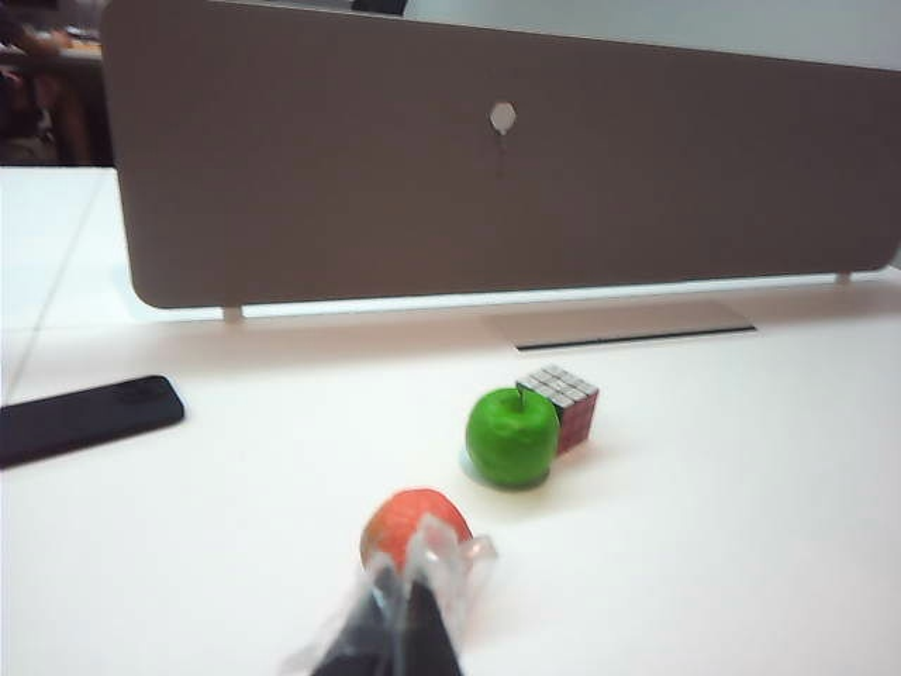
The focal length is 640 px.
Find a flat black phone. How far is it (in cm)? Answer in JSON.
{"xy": [85, 417], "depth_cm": 55.0}
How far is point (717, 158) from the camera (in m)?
0.874
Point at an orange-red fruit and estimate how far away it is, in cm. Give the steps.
Pixel: (411, 528)
Edges: (361, 548), (453, 506)
Apparent size = √((453 − 361)² + (548 − 506)²) = 101 px
True size ≈ 6.6 cm
Depth = focal length × true size / apparent size = 640 × 6.6 / 101 = 41.8 cm
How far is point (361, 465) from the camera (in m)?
0.549
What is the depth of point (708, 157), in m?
0.868
